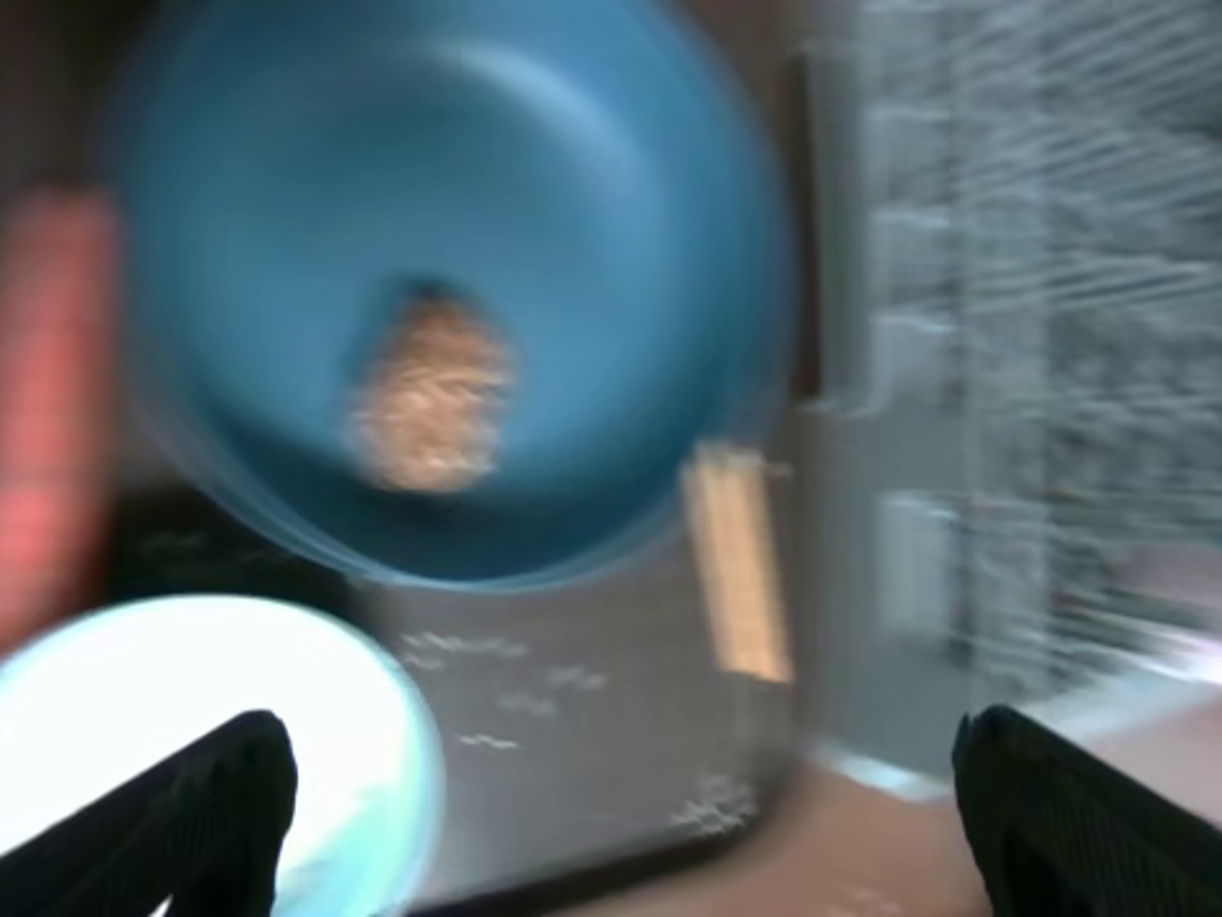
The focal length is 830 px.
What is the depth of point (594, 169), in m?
0.304
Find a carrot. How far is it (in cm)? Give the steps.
Pixel: (31, 449)
Endpoints: (6, 651), (69, 194)
Apparent size = sqrt((69 - 6)^2 + (651 - 194)^2) = 461 px
True size: about 12.8 cm
Depth = focal length * true size / apparent size = 830 * 12.8 / 461 = 23.0 cm
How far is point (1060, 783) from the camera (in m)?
0.076
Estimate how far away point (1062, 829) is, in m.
0.075
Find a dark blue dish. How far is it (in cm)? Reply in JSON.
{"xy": [497, 149], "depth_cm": 28.9}
